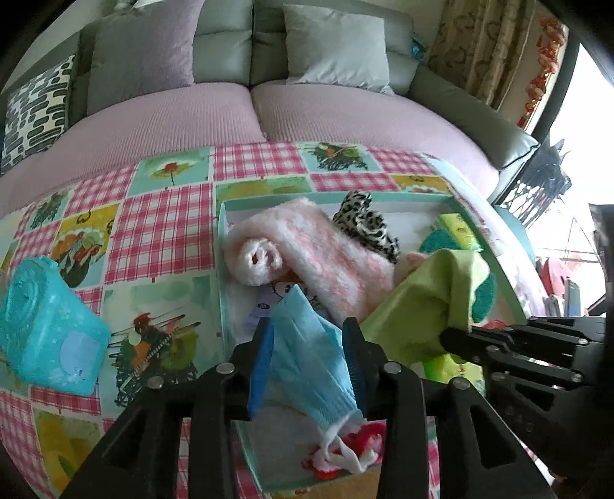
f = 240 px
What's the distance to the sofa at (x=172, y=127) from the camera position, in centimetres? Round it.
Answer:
34 centimetres or so.
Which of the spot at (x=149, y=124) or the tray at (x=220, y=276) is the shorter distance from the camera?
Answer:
The tray at (x=220, y=276) is closer to the camera.
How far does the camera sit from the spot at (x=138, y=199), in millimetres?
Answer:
Estimated at 227 millimetres.
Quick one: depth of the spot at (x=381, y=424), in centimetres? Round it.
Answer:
The camera is 11 centimetres from the spot at (x=381, y=424).
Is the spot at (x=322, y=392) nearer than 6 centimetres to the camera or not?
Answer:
no
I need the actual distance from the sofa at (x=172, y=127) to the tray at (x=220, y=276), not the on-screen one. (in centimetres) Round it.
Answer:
It's about 38 centimetres.
